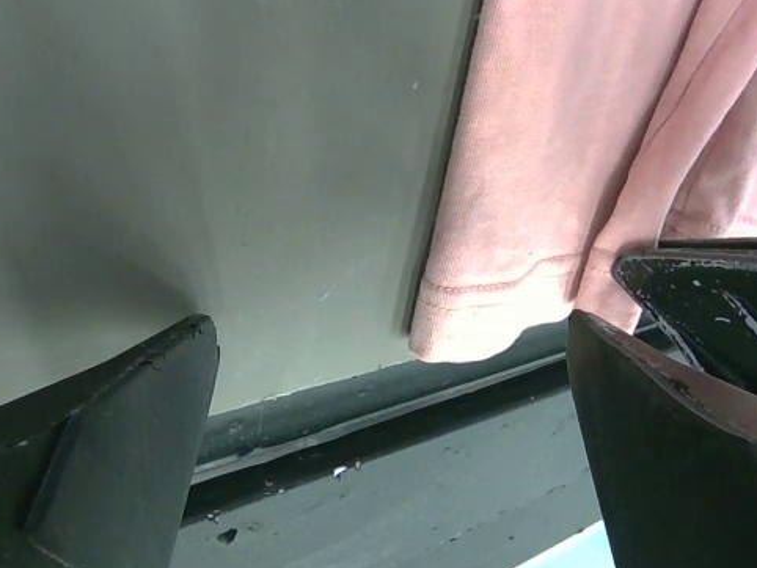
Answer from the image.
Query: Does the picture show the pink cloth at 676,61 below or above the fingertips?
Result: above
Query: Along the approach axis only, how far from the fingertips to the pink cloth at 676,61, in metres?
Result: 0.088 m
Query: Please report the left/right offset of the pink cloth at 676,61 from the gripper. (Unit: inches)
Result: 3.5 in to the right
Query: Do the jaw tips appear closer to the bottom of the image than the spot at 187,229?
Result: yes
